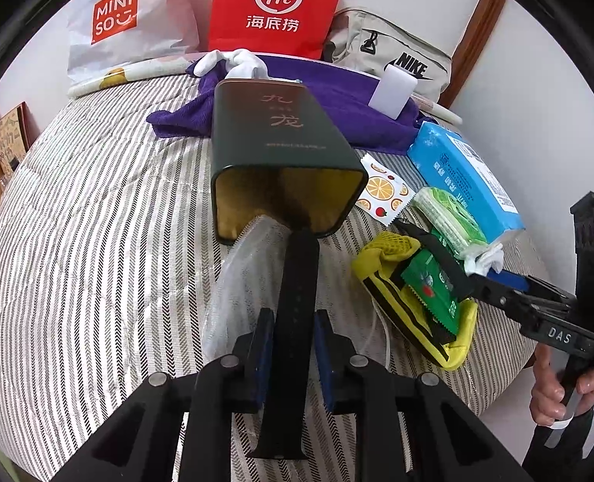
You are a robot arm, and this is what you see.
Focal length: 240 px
Operator: Which is nearer to us in this shot, the spot at (138,212) or the spot at (236,438)? Answer in a sentence.
Robot: That's the spot at (236,438).
Operator: Tell me the distance from the viewpoint to the spot at (222,342). Tell me briefly.
Robot: 0.111 m, roughly.
Operator: How far is the spot at (158,205) from where the picture was taken? Answer in a sentence.
Robot: I'd say 0.148 m.
Operator: Depth of the spot at (360,122) from the viewer? Tell me briefly.
Robot: About 0.217 m.
Operator: Which one is closer to the lens, the spot at (455,95) or the spot at (239,378), in this image? Answer in a sentence.
Robot: The spot at (239,378) is closer to the camera.
Operator: Any idea how far the spot at (455,95) is from the spot at (236,438)? Tell me briefly.
Robot: Around 0.955 m.
